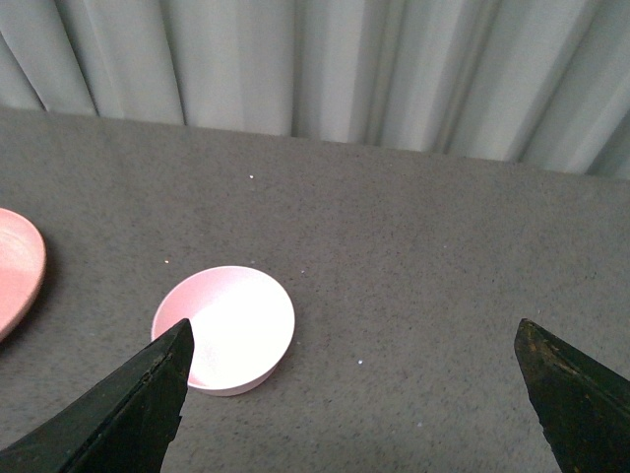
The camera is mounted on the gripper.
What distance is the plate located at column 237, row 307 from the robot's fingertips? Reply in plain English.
The distance from the fingertips to the plate located at column 237, row 307 is 30.5 centimetres.
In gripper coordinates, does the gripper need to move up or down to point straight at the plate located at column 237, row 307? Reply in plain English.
In the gripper's own frame, pointing straight at the plate located at column 237, row 307 requires the gripper to move down.
